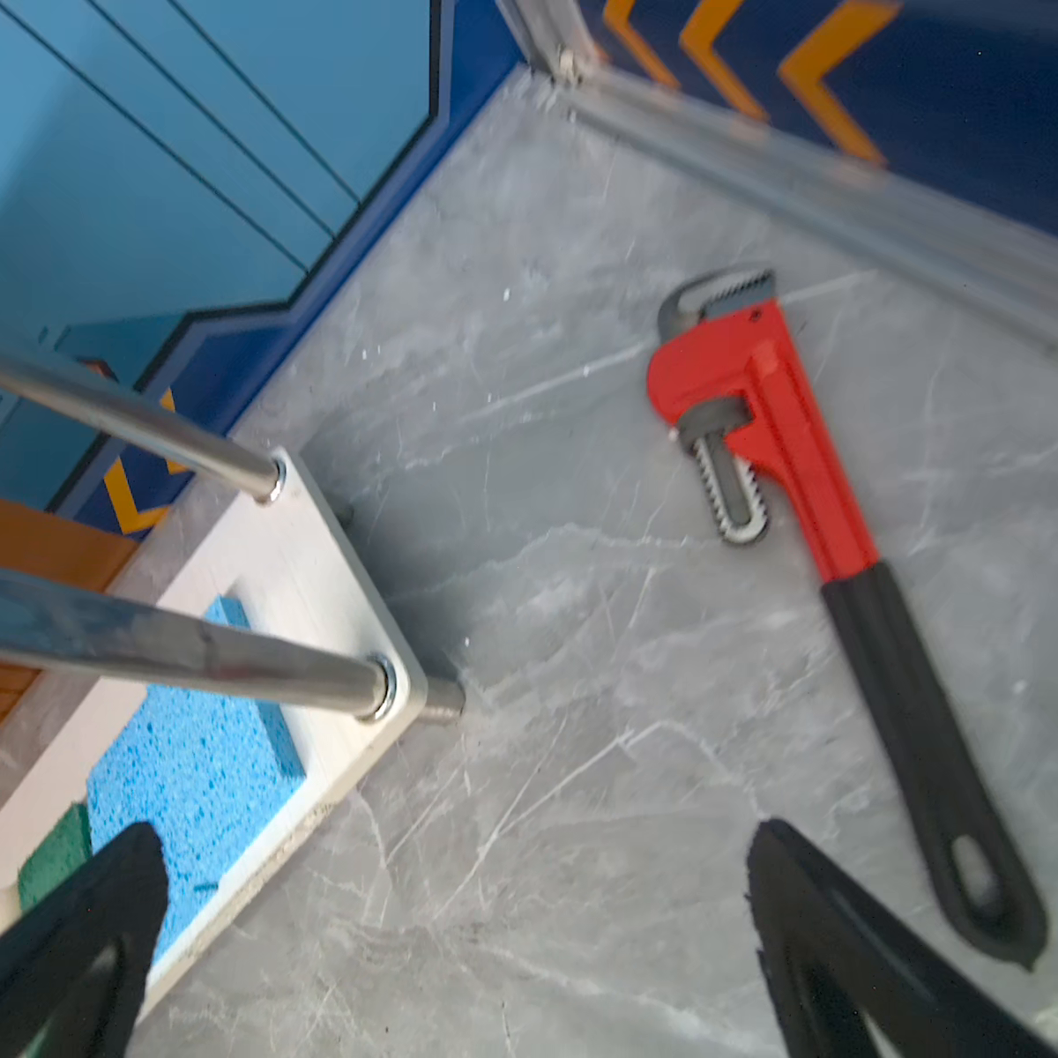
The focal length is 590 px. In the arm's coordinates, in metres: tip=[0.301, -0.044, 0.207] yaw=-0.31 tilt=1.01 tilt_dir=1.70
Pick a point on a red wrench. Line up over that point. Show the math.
Red wrench: pixel (783, 411)
Going straight down, the gripper lands at: (730, 817)
Error right in the image ≈ 0.052 m
Error up in the image ≈ 0.156 m
Image right, in the arm's axes = (cos(yaw), sin(yaw)) = (cos(-0.31), sin(-0.31)) = (0.952, -0.305)
Image up, in the arm's axes = (-sin(yaw), cos(yaw)) = (0.305, 0.952)
Move = error right × image right + error up × image up = 0.052 × (0.952, -0.305) + 0.156 × (0.305, 0.952) = (0.097, 0.133) m
Target = tip + move = (0.301, -0.044) + (0.097, 0.133) = (0.398, 0.089) m
Distance to move = √(0.097² + 0.133²) = 0.165 m
Lined up already (within 0.02 m)? 0.165 ≥ 0.02, so no
